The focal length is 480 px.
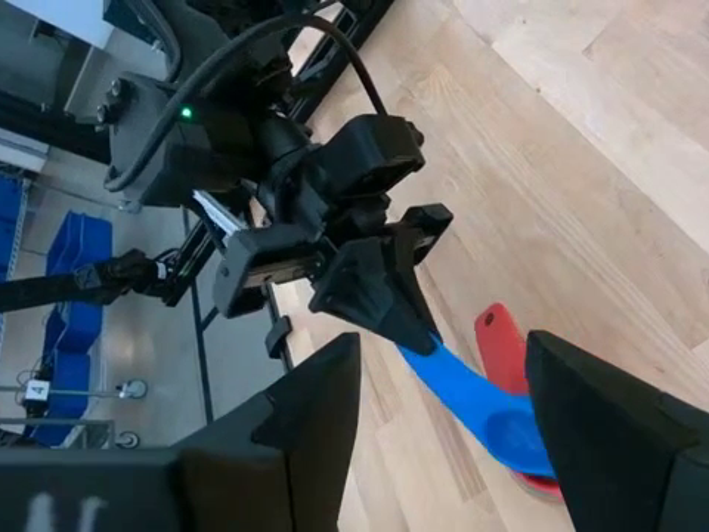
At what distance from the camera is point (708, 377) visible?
0.918 ft

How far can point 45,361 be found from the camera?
10.399 feet

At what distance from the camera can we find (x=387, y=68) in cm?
61.0

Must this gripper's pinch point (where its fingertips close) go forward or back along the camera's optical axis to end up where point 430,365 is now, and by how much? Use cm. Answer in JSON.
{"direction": "forward", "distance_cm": 17.1}

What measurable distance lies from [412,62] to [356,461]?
461 millimetres

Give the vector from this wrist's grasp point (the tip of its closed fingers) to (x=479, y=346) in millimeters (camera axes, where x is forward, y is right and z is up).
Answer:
(270, 82, -46)

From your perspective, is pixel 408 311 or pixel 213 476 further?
pixel 408 311

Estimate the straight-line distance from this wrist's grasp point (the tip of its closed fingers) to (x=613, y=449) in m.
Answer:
0.046

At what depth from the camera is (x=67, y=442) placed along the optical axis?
10.195ft

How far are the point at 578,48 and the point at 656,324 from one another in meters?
0.252

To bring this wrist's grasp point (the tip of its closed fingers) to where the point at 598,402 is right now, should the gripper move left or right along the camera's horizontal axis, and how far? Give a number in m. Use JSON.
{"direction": "right", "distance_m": 0.018}

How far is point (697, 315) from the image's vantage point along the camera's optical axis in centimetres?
29.2

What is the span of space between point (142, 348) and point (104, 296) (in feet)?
9.165

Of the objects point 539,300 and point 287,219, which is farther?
point 539,300

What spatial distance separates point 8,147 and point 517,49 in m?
4.756

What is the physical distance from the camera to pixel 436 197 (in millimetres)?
495

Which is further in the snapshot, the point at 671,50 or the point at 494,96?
the point at 494,96

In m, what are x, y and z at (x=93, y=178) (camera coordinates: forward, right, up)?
(4.492, -2.339, 0.794)

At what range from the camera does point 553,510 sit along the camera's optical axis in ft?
1.092

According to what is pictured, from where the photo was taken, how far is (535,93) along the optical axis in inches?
16.90

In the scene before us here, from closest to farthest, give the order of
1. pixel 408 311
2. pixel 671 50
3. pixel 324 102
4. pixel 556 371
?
pixel 556 371 < pixel 408 311 < pixel 671 50 < pixel 324 102

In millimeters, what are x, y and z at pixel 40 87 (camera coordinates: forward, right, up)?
(5072, -3158, 1802)

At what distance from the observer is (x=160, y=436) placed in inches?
111.51

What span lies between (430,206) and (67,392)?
10.680 feet

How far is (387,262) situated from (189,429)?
8.554 feet

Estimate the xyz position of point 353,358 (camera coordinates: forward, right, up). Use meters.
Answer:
(0.094, 0.000, -0.018)

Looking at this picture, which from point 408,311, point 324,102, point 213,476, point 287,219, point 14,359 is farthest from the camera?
point 14,359
